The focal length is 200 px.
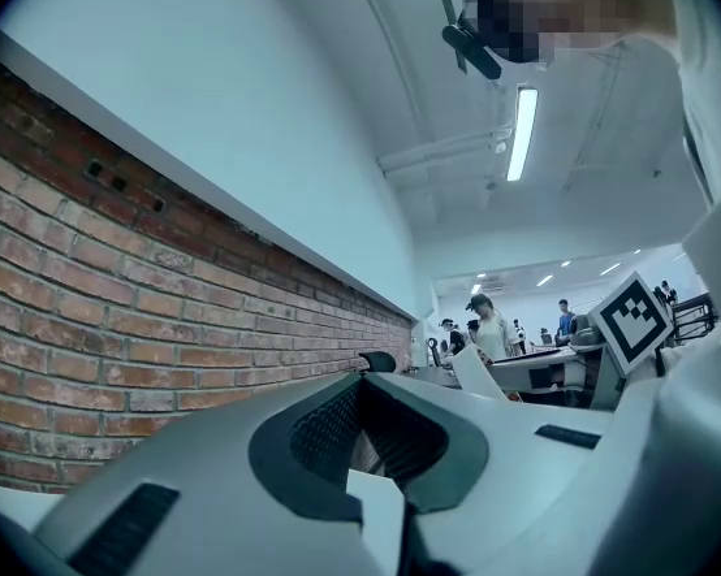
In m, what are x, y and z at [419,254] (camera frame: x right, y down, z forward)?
(0.994, -0.566, 3.181)

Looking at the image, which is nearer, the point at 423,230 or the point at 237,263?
the point at 237,263

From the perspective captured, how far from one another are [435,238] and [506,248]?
118.4 cm

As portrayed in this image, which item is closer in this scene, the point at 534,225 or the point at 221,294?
the point at 221,294

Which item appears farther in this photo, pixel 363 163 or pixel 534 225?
pixel 534 225

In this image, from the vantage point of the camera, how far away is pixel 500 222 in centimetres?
271.2

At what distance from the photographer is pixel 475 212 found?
2909mm

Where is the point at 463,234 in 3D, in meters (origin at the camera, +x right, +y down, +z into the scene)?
(1.710, -0.875, 2.940)

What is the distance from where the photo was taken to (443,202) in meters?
2.837

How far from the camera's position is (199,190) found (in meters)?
0.395

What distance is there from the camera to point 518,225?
257.7 centimetres

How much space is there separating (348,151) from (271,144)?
2.453 ft

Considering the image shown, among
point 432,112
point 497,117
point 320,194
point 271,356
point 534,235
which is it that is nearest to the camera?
point 271,356

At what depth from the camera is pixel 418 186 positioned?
239.4 centimetres

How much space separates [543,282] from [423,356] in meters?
4.364

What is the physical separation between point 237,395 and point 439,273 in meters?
3.028

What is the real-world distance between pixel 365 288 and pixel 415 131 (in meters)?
1.821

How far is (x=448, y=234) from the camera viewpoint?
9.988 feet

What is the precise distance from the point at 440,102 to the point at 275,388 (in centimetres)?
267.5

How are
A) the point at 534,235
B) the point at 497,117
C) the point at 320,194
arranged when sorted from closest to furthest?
the point at 320,194, the point at 497,117, the point at 534,235

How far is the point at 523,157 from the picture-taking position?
1477 mm

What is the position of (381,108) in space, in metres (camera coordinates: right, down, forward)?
(0.194, -1.747, 1.482)

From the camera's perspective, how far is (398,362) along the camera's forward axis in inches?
83.89
